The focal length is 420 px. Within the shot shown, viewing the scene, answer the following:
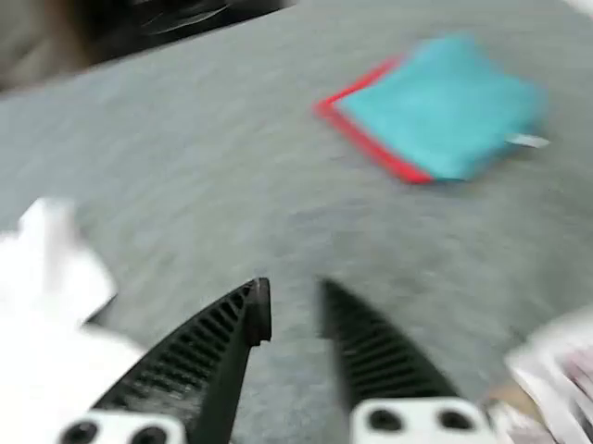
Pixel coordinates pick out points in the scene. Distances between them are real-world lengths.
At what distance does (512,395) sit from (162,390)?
318 millimetres

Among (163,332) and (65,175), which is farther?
(65,175)

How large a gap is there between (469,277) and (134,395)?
34.0cm

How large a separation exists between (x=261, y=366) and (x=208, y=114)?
0.29 meters

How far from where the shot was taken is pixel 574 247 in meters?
0.37

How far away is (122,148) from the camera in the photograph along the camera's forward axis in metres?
0.46

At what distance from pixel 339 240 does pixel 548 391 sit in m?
0.20

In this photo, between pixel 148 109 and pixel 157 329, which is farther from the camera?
pixel 148 109

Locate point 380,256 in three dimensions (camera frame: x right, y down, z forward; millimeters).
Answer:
(86, 35, 379)

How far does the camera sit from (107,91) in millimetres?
514

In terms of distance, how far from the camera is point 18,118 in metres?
0.50

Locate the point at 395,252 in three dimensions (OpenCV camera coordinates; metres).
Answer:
(0.099, 0.032, 0.380)

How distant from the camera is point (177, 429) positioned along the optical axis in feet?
0.23

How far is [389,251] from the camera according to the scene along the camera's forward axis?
0.38 metres

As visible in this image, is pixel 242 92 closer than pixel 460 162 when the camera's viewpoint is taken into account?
No

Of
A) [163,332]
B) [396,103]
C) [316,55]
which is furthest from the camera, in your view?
[316,55]

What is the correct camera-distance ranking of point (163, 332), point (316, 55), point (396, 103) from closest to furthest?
point (163, 332) < point (396, 103) < point (316, 55)

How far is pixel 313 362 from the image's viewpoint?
336 mm

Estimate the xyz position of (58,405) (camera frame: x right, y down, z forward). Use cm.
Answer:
(-17.6, 14.6, 32.8)

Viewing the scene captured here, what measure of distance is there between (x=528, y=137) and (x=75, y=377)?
48.4 centimetres

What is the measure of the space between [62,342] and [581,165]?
511mm

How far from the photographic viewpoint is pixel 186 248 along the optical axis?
39.4 cm

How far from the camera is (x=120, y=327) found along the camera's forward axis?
14.10 inches
